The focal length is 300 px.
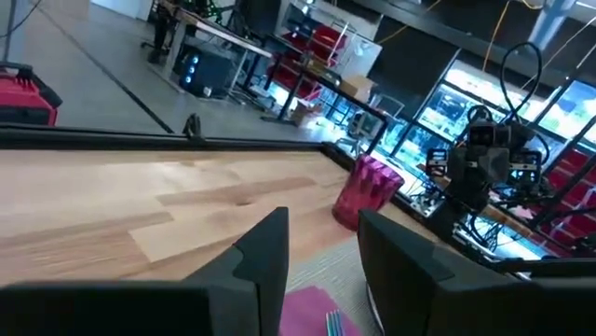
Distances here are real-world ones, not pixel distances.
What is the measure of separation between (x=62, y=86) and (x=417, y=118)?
3.625 metres

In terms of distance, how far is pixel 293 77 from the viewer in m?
4.175

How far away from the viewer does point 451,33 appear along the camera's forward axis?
11.961 feet

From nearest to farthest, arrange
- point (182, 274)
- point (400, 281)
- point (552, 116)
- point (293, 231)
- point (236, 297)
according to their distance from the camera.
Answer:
point (236, 297), point (400, 281), point (182, 274), point (293, 231), point (552, 116)

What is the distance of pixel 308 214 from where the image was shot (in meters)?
0.494

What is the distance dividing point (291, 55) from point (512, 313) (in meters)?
4.445

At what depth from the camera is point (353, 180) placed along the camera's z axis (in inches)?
20.81

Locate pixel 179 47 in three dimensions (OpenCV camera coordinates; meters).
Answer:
(-1.466, -1.496, 3.623)

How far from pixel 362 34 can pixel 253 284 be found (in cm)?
445.0

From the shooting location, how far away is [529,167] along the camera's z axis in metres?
0.508

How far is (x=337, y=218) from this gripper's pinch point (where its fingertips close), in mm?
427

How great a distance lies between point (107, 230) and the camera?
0.893 feet

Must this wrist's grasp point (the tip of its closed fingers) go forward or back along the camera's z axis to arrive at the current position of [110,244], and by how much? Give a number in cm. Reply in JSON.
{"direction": "forward", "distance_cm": 15.1}

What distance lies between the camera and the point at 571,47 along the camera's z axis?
3.179m

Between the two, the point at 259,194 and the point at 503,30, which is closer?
the point at 259,194

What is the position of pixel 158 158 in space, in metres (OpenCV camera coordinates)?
(-0.198, -0.018, 0.419)

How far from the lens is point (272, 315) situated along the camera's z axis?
0.072m

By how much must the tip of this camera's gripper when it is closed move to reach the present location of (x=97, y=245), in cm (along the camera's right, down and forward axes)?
(-18.3, 4.4, 14.4)

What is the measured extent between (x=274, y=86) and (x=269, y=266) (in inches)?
173.68

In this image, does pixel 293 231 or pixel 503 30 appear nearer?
pixel 293 231

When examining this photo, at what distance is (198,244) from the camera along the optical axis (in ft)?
1.027

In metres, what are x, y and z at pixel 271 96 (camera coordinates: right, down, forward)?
(-0.412, -1.055, 4.282)

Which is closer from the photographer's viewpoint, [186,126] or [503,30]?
[186,126]

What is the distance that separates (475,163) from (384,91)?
3.609 m

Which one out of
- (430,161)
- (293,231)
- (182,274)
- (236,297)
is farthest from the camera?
(430,161)

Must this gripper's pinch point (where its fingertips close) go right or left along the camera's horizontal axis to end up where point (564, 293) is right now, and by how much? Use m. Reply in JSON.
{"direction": "right", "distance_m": 0.021}

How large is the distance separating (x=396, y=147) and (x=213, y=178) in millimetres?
3702
